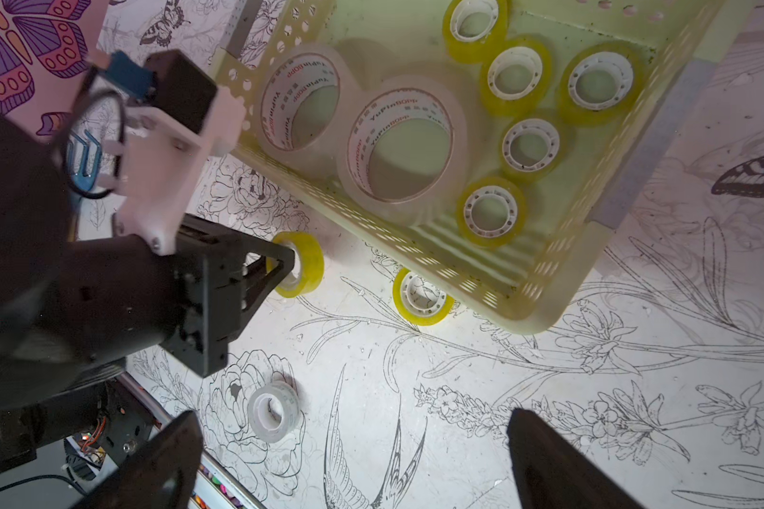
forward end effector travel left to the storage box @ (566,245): 95 mm
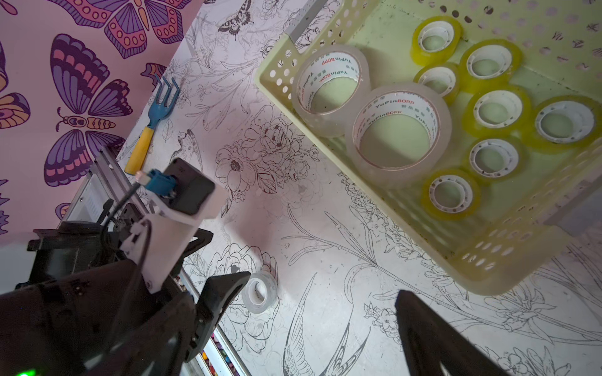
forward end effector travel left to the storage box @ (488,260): 55 mm
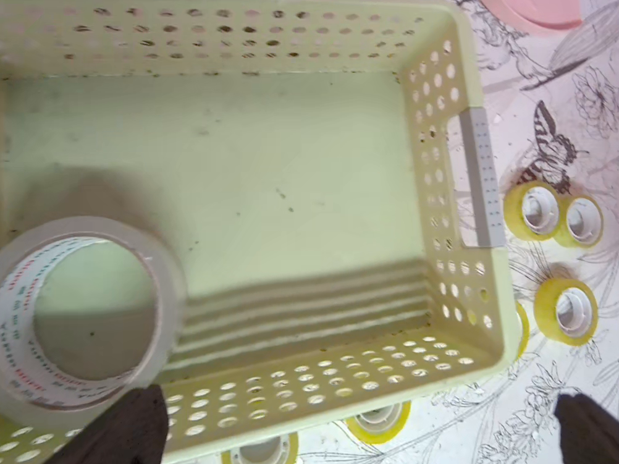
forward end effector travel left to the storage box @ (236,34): 203 mm
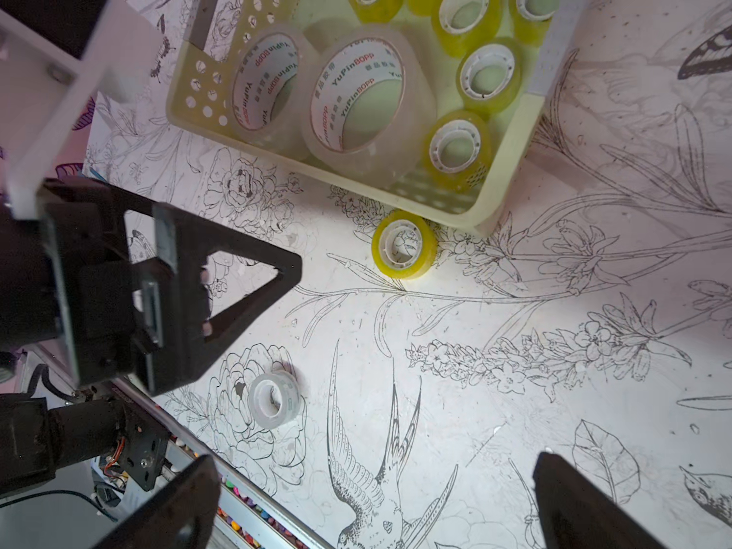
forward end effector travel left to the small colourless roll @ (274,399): 176 mm
